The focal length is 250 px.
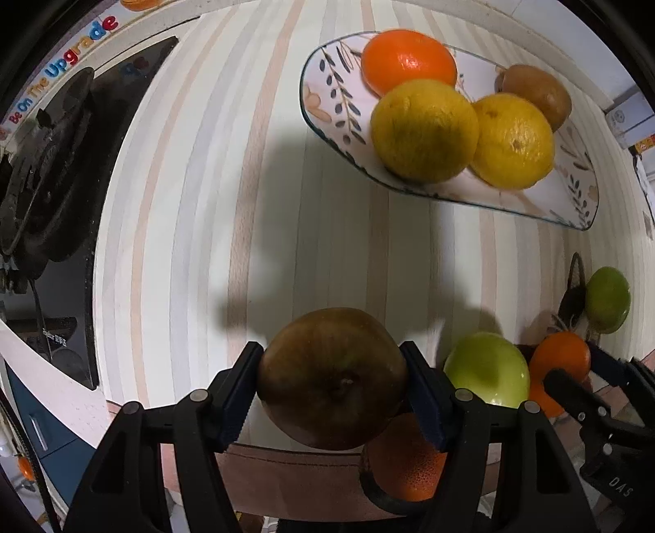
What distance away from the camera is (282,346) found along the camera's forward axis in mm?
93

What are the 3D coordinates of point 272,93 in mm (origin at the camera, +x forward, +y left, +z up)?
(149, 43, 140)

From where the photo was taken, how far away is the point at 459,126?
88 millimetres

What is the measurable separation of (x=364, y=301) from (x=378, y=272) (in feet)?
0.061

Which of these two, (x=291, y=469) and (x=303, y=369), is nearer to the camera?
(x=303, y=369)

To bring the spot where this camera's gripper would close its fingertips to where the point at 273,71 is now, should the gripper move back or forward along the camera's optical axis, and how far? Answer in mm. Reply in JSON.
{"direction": "forward", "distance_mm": 19}

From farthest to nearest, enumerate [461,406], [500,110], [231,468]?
[231,468] > [500,110] > [461,406]

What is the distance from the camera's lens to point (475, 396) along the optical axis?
7.0 cm

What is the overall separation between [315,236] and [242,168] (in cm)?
6.7

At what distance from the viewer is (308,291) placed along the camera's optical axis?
0.467ft

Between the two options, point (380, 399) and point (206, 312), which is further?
point (206, 312)

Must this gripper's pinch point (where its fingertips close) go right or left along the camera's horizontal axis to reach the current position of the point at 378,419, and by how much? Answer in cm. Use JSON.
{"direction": "right", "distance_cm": 2.0}

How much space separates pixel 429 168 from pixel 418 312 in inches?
3.22

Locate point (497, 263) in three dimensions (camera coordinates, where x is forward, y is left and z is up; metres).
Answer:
(0.144, -0.115, 0.011)

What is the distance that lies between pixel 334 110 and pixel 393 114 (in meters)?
0.055

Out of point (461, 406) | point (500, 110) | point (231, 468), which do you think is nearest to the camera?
point (461, 406)

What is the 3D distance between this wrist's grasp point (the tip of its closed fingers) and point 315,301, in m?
0.026

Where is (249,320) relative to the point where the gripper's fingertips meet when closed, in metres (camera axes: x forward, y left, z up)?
(0.011, 0.047, 0.010)

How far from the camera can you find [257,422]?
0.139 m

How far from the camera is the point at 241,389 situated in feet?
0.278

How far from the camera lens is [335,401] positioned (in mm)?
84

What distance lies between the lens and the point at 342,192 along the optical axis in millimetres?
145

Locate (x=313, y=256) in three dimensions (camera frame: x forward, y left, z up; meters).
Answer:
(0.143, 0.009, 0.012)

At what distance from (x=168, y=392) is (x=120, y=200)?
0.155 meters

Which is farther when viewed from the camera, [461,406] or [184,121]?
[184,121]

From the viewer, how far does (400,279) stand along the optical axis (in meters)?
0.143
